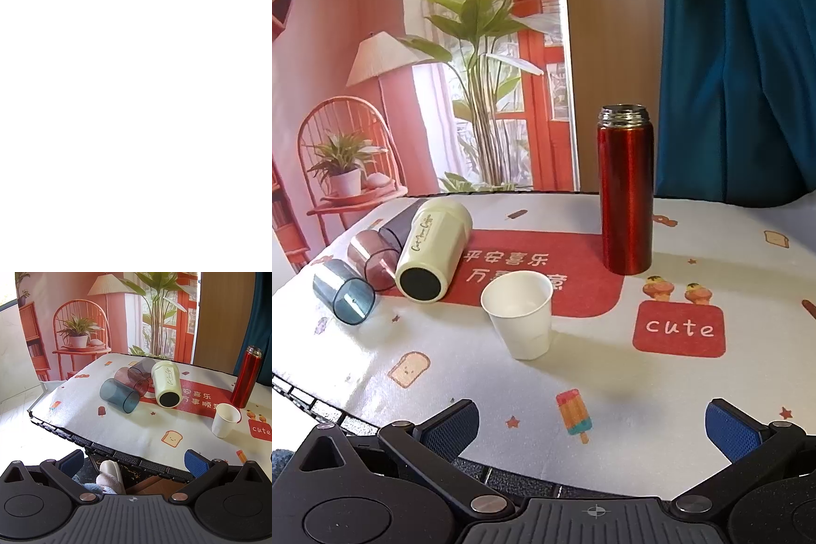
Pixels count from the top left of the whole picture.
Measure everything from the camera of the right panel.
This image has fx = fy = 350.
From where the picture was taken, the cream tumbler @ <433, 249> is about 37.8 cm away.
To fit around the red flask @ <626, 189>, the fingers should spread 5.9 cm.
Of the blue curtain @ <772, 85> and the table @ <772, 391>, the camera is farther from the blue curtain.
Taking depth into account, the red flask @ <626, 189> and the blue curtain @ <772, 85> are 26.7 cm apart.
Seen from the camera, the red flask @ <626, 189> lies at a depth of 35.7 cm.
